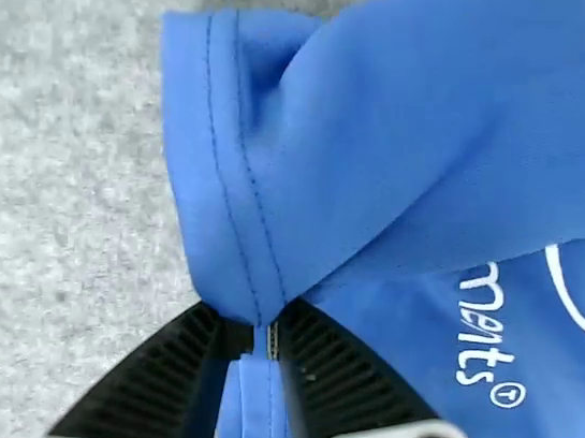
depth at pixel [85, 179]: 14.8 centimetres
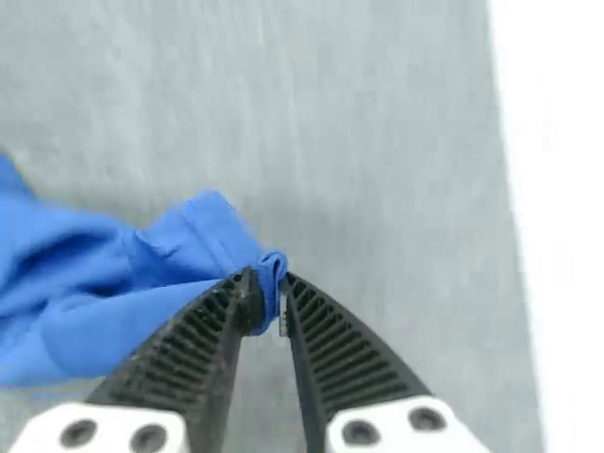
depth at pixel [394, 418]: 7.6 centimetres
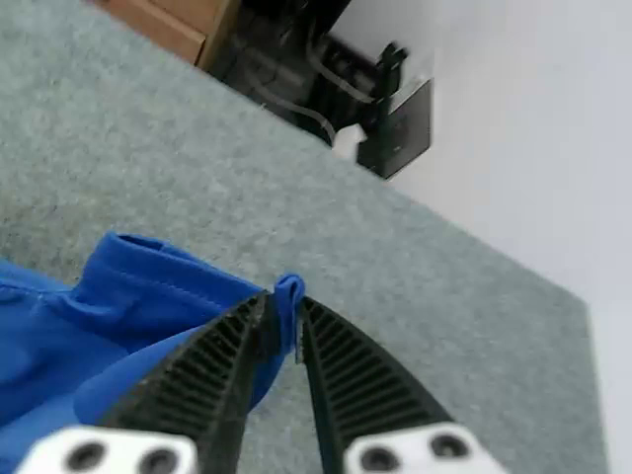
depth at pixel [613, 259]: 51.7 centimetres
